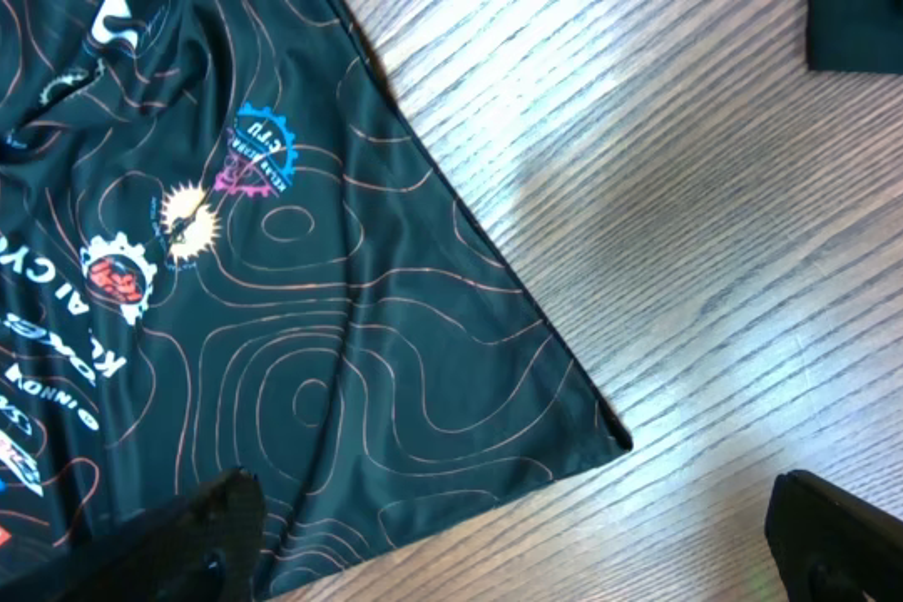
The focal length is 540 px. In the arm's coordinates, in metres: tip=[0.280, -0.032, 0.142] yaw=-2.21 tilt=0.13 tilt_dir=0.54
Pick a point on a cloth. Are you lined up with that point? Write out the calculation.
Cloth: pixel (261, 311)
Spot straight below the gripper: (560, 251)
Gap right in the image ≈ -0.145 m
Gap up in the image ≈ -0.038 m
Image right, in the arm's axes = (cos(yaw), sin(yaw)) = (cos(-2.21), sin(-2.21)) = (-0.597, -0.803)
Image up, in the arm's axes = (-sin(yaw), cos(yaw)) = (0.803, -0.597)
Move = gap right · image right + gap up · image up = -0.145 · (-0.597, -0.803) + (-0.038) · (0.803, -0.597) = (0.056, 0.139) m
Goal = tip + move = (0.280, -0.032) + (0.056, 0.139) = (0.336, 0.107) m
Distance to move = √(0.056² + 0.139²) = 0.150 m
Lined up (within 0.02 m)? 0.150 ≥ 0.02, so no
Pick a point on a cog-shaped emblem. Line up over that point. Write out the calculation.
Cog-shaped emblem: pixel (116, 268)
Spot straight below the gripper: (560, 251)
Gap right in the image ≈ -0.221 m
Gap up in the image ≈ -0.018 m
Image right, in the arm's axes = (cos(yaw), sin(yaw)) = (cos(-2.21), sin(-2.21)) = (-0.597, -0.803)
Image up, in the arm's axes = (-sin(yaw), cos(yaw)) = (0.803, -0.597)
Move = gap right · image right + gap up · image up = -0.221 · (-0.597, -0.803) + (-0.018) · (0.803, -0.597) = (0.117, 0.188) m
Goal = tip + move = (0.280, -0.032) + (0.117, 0.188) = (0.397, 0.156) m
Distance to move = √(0.117² + 0.188²) = 0.221 m
Lined up to begin with (within 0.02 m)? 0.221 ≥ 0.02, so no
